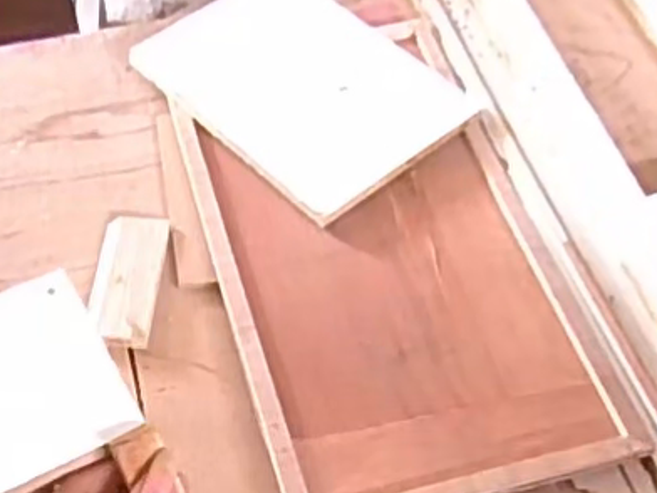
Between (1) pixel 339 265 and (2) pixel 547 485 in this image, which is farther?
(1) pixel 339 265

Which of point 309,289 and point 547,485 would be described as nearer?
point 547,485

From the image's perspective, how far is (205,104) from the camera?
3.505ft

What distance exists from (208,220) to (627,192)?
1.430 ft

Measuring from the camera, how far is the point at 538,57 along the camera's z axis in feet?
3.75

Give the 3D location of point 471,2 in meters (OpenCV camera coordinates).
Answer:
(0.168, -0.290, 1.194)

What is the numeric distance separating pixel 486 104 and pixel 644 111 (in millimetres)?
193

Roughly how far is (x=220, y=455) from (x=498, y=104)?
0.51 meters

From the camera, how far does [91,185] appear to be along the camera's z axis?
103.2 centimetres

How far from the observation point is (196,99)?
1.07 metres

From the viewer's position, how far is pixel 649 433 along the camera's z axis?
2.828ft

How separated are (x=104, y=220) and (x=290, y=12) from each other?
1.141ft

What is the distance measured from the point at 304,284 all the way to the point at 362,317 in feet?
0.22

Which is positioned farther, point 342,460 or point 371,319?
point 371,319

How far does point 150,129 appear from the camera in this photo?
1.07 metres

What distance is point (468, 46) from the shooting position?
3.792 feet

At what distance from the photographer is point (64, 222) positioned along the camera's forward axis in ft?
3.28

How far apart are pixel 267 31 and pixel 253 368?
17.64 inches

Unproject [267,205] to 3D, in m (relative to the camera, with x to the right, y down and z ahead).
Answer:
(-0.066, -0.042, 0.995)

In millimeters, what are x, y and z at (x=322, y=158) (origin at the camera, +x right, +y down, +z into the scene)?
(-9, -92, 1030)

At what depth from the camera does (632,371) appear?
0.90 m
